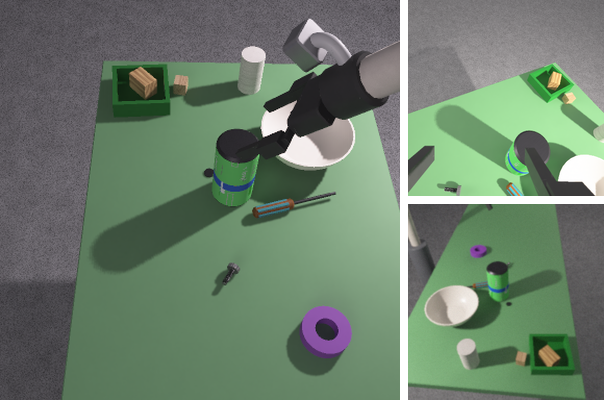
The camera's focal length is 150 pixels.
which nearer the can near (518, 151) or the block near (568, 98) ... the can
the spot at (595, 74) camera depth ... 162 cm
real distance the can near (518, 151) to the bolt near (454, 190) ... 17 cm
viewer distance to the spot at (599, 118) ... 47 cm
